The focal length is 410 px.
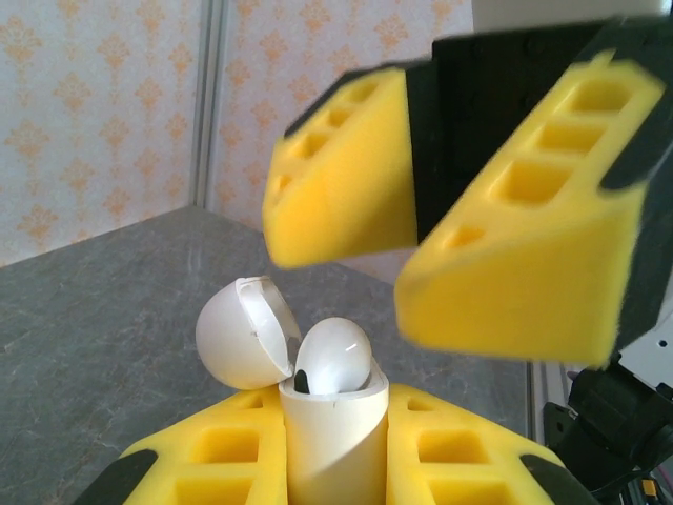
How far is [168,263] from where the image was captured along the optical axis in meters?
0.658

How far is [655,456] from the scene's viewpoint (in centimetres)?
36.4

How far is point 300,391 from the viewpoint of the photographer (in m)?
0.074

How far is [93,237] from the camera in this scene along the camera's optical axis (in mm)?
683

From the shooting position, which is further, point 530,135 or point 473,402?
point 473,402

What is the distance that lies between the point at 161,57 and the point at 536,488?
82.4 cm

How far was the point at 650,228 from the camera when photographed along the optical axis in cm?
6.1

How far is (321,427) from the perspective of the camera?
0.228 ft

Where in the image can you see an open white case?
(327, 441)

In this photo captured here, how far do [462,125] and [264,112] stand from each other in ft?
2.410

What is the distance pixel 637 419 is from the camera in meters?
0.363

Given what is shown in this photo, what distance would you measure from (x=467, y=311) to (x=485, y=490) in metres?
0.025

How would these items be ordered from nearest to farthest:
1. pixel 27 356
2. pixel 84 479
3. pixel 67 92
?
pixel 84 479 → pixel 27 356 → pixel 67 92

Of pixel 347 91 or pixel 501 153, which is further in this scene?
pixel 347 91

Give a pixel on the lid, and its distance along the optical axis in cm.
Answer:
(240, 336), 7.2 cm

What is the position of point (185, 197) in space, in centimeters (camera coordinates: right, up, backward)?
(-32.0, 12.3, -90.6)

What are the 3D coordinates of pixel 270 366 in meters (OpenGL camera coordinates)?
(-0.011, -0.020, -0.072)

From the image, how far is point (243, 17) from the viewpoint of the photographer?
0.759 metres

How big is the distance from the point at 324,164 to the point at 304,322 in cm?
51.1
